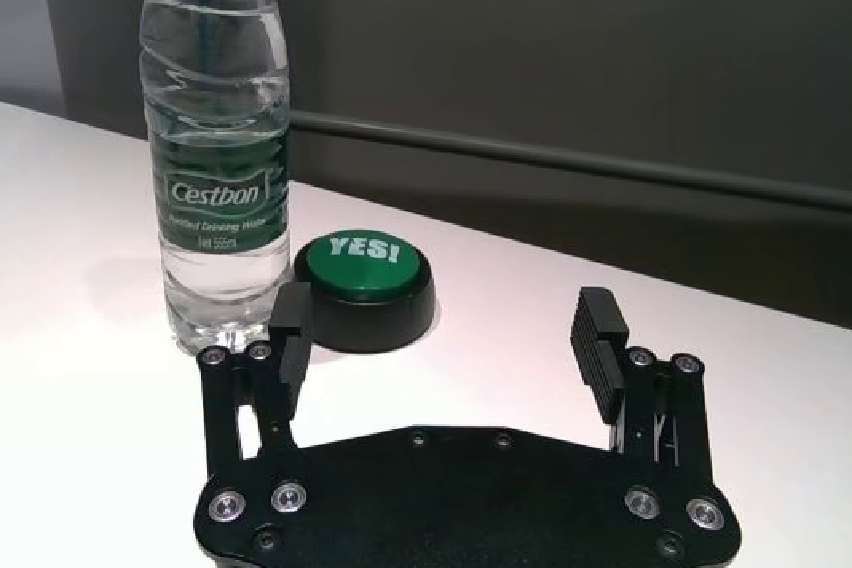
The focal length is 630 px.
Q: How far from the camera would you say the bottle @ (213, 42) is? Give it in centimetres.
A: 23.4
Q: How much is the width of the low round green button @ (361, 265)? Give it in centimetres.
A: 5.8
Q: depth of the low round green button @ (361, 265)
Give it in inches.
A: 13.0
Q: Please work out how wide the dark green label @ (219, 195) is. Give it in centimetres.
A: 5.5
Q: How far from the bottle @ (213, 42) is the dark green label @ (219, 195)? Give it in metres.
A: 0.063
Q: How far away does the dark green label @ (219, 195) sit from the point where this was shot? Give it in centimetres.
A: 26.2
